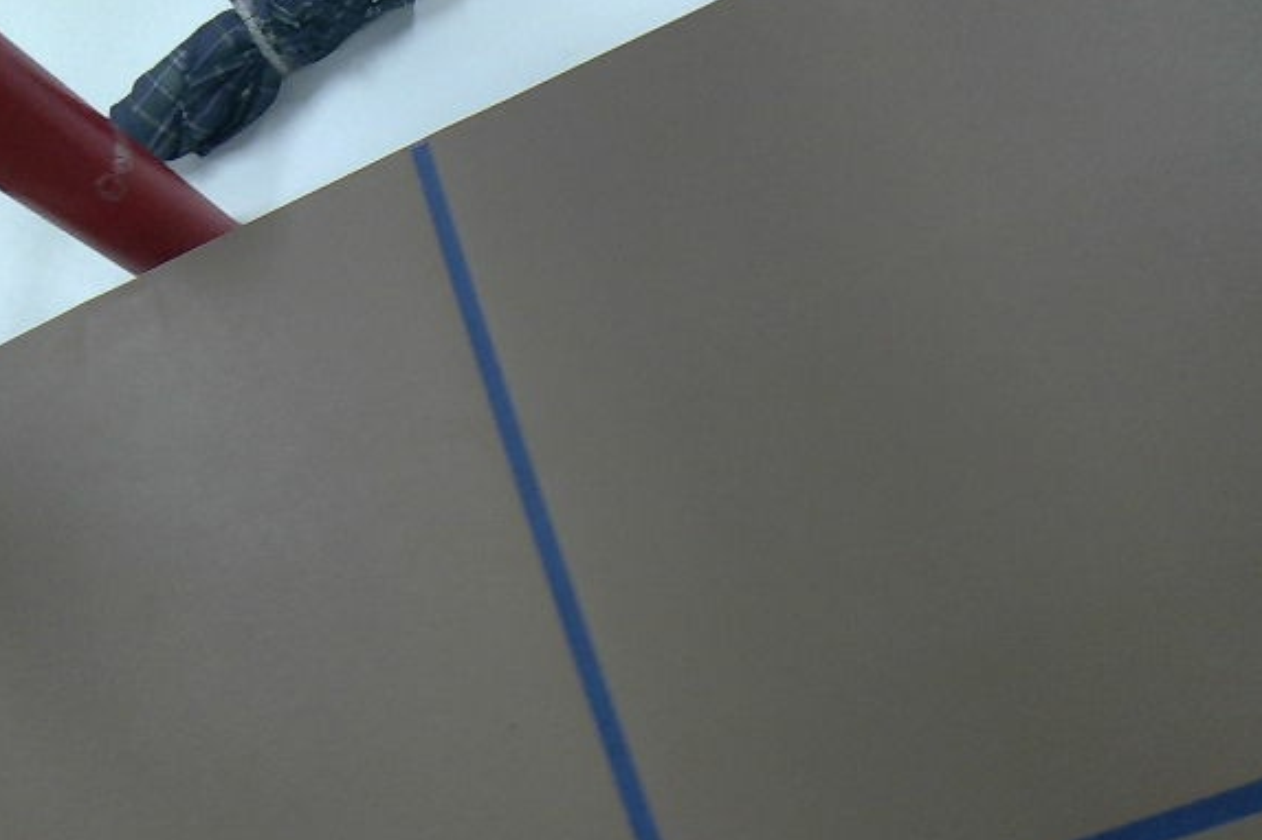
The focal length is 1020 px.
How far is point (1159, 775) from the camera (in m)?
0.35
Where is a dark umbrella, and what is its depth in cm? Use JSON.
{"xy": [218, 80], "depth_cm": 59.4}
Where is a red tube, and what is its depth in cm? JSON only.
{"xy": [18, 128], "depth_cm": 46.0}
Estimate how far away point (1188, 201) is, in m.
0.40
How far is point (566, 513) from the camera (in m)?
0.43
